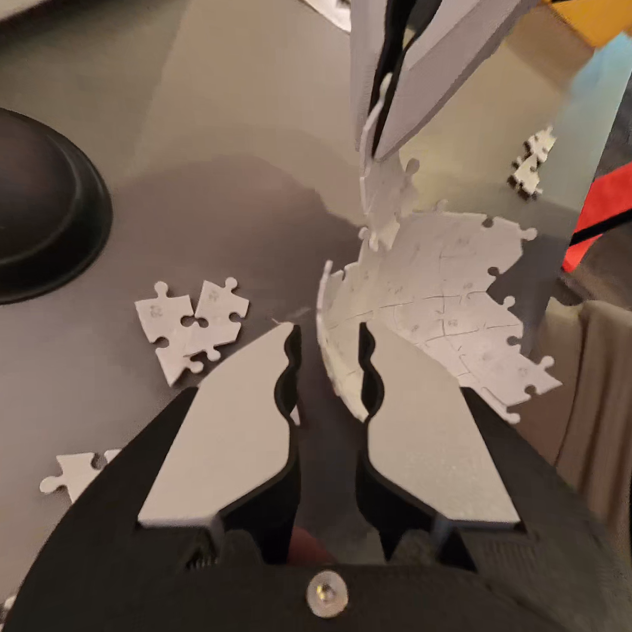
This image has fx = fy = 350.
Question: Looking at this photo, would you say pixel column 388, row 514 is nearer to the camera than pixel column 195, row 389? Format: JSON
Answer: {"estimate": true}

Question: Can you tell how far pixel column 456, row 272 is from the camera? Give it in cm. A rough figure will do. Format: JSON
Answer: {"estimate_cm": 18}

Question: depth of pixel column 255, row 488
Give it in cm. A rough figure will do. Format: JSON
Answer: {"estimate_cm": 6}

